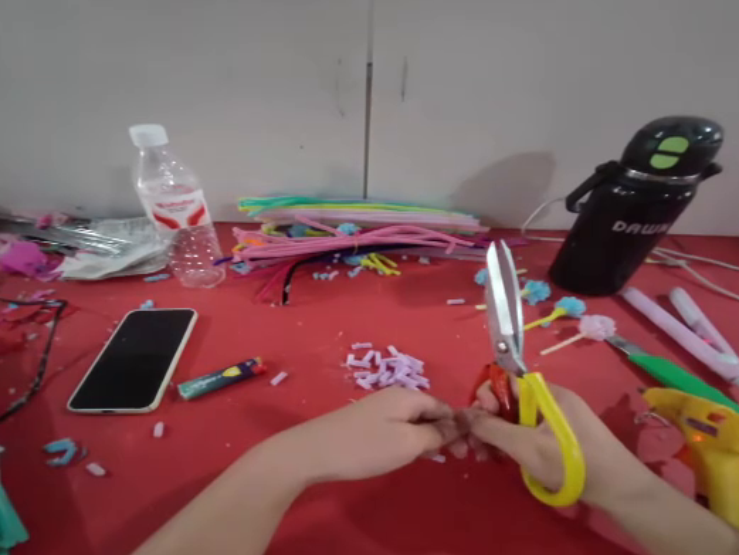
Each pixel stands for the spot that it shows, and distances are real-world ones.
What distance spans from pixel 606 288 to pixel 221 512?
19.30 inches

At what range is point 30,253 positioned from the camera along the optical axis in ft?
1.830

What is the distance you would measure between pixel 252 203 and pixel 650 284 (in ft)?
1.692

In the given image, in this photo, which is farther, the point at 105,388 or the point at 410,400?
the point at 105,388

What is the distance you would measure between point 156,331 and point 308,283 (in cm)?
18.6

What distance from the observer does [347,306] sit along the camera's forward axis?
1.630ft

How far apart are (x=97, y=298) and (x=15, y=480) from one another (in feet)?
0.904

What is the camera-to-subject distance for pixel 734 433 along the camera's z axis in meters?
0.271

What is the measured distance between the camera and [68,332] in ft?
1.459

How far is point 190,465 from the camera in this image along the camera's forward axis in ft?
1.016

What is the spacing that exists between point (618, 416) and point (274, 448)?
1.006 feet

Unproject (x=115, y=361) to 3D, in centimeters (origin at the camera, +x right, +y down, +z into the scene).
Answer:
(-24.6, 10.8, 40.3)

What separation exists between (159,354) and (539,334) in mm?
388

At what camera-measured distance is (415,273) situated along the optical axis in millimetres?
563

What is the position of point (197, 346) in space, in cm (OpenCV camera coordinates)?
(-17.5, 9.3, 43.0)

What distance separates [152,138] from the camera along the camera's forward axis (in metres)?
0.412

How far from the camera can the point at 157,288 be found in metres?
0.529

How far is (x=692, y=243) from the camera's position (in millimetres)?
661

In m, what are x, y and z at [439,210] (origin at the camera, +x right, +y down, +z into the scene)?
(0.097, -0.122, 0.644)
